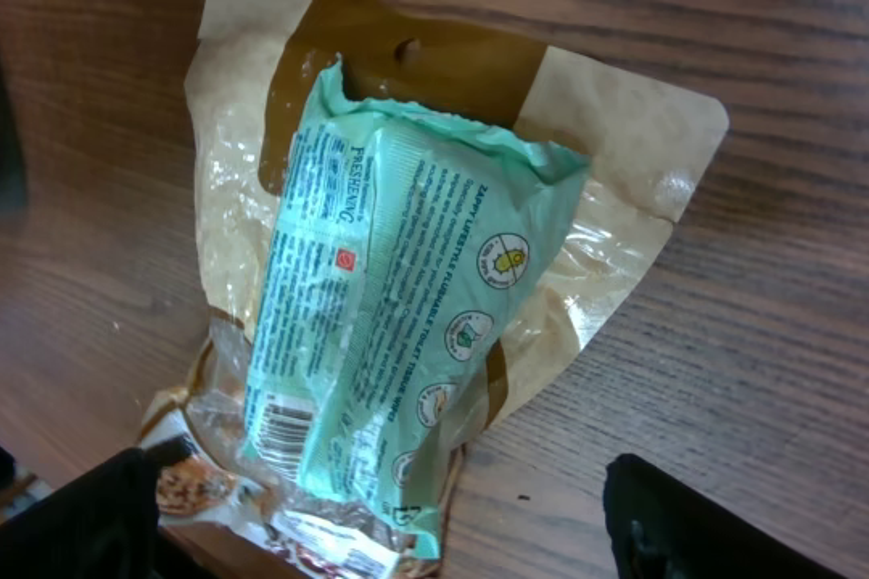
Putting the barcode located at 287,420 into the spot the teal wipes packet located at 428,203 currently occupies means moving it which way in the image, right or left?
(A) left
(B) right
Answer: (B)
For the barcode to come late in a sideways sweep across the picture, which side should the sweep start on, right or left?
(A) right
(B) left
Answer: (A)
